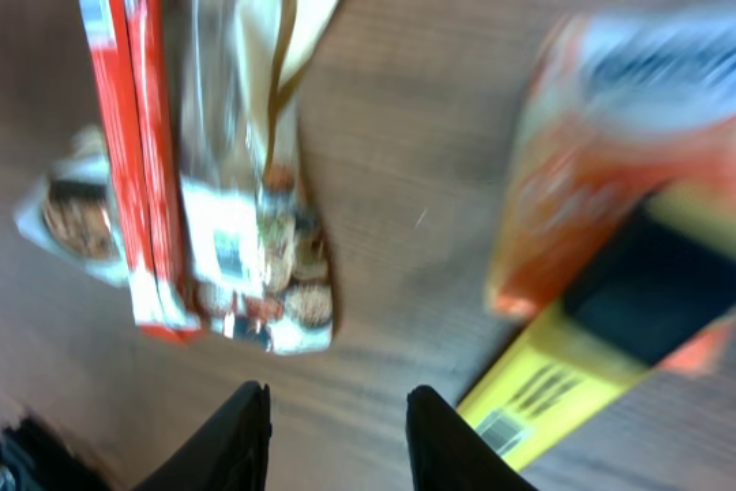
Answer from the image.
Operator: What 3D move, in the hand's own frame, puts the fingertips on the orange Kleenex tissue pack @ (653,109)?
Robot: 6.5 centimetres right, 5.9 centimetres up, 2.3 centimetres forward
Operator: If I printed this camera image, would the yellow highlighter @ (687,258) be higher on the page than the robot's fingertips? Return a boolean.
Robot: true
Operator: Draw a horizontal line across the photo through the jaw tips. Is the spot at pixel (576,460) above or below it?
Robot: below
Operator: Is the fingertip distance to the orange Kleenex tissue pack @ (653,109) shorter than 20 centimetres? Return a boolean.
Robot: true
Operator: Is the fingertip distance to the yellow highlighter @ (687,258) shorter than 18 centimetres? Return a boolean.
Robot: true
